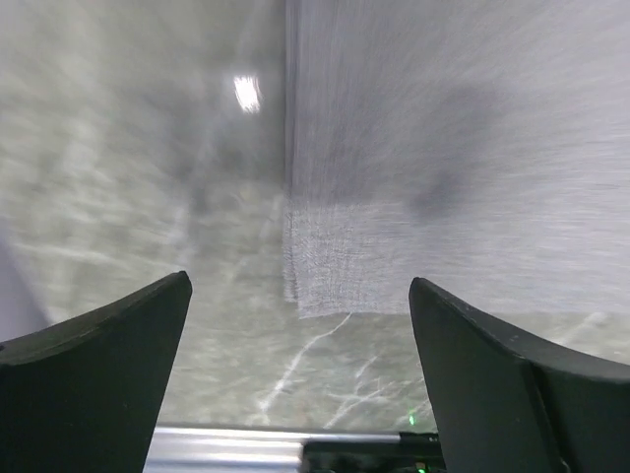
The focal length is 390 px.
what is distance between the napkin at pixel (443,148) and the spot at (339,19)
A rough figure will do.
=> 6cm
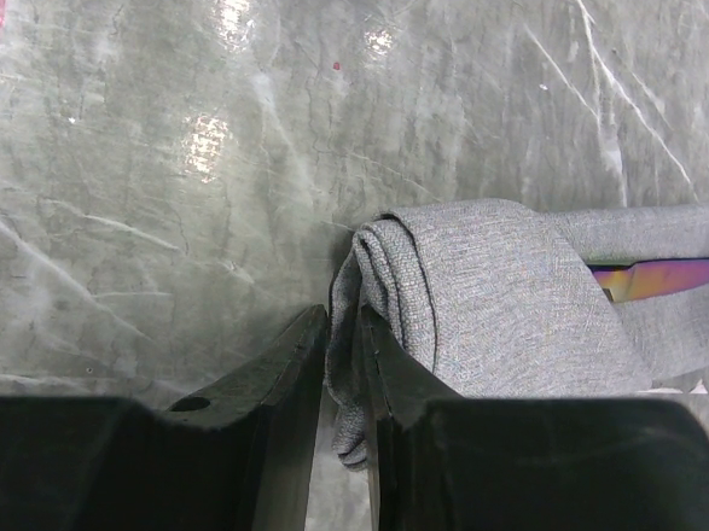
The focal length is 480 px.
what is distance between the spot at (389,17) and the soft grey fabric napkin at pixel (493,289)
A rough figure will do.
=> 9cm
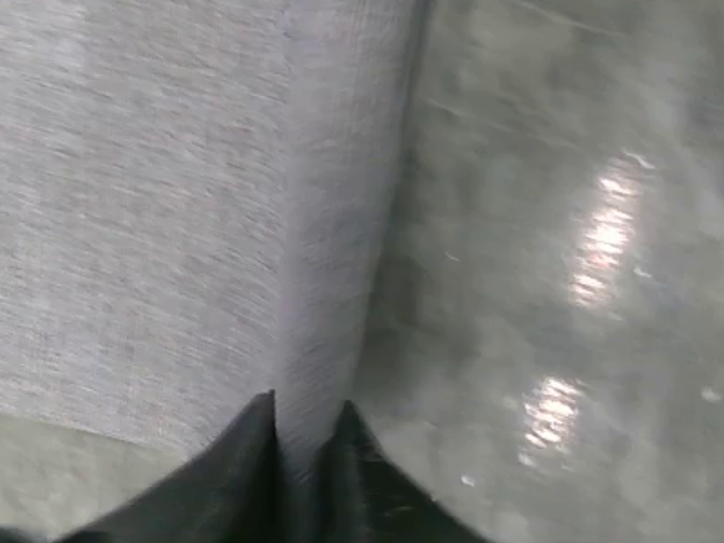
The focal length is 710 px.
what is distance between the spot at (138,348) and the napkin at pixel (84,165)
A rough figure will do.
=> 5cm
